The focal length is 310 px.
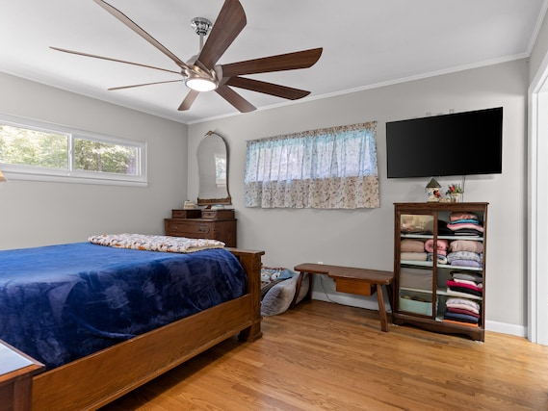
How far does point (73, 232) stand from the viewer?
12.3 ft

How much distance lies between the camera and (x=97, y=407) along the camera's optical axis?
5.33 feet

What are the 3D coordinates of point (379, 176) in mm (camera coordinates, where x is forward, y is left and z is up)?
(3442, -1196, 325)

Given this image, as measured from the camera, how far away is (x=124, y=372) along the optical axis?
1.77 metres

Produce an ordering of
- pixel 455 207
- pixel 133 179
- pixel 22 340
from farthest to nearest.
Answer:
pixel 133 179
pixel 455 207
pixel 22 340

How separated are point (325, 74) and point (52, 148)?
3.17m

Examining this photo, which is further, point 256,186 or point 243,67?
point 256,186

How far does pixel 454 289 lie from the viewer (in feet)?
9.02

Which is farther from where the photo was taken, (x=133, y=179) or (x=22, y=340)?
(x=133, y=179)

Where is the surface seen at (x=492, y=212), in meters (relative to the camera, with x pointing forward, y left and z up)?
(2.83, -2.05, -0.06)

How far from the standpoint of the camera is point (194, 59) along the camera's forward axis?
6.64 ft

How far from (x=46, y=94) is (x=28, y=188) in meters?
1.06

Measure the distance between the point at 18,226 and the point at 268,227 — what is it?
2.75 m

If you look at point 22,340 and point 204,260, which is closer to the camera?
point 22,340

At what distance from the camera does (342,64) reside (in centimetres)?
299

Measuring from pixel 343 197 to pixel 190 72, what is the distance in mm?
2213

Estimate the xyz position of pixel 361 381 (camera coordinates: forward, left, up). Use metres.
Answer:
(2.05, -0.59, -1.18)

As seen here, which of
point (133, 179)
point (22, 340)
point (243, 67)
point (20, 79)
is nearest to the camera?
point (22, 340)

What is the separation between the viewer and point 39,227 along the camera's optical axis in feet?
11.3

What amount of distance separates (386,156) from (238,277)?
2058 mm

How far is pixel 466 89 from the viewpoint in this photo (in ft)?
9.75

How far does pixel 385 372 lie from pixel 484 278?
1.27 metres

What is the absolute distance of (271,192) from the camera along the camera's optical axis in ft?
13.9
